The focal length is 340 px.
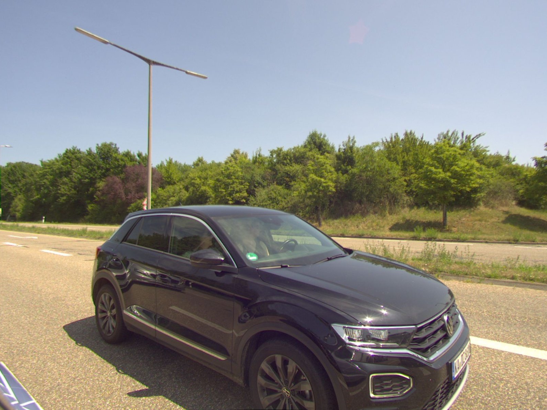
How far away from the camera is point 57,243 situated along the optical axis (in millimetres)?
17338

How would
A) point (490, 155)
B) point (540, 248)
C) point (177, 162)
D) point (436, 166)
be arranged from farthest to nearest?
1. point (177, 162)
2. point (490, 155)
3. point (436, 166)
4. point (540, 248)

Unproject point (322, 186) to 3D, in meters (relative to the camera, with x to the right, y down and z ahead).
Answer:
(3.97, -1.42, 27.44)

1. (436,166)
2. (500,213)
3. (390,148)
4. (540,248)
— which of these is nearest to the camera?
(540,248)

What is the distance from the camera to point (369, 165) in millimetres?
28937

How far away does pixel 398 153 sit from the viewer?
103ft

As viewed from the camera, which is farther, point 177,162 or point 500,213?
point 177,162

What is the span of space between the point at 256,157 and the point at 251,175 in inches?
264

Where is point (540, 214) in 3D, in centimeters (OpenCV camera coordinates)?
(2307, 77, 2975)

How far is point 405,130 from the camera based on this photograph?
108ft

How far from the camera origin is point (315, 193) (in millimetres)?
31214

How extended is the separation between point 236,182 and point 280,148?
6.25 metres

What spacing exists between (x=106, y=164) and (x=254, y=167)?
3192cm

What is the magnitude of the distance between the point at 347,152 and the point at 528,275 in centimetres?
2507

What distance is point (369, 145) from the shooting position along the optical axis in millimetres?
29770

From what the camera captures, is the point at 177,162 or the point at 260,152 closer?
the point at 260,152

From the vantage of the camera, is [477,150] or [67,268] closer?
[67,268]

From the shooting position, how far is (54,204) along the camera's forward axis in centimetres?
7122

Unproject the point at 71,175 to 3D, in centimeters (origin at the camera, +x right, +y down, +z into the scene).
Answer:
(-3656, -523, 6140)

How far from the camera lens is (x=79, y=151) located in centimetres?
6268

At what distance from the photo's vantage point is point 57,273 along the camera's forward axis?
329 inches

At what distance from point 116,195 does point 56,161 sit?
31922 millimetres

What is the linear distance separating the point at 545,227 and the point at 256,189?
24.3 metres
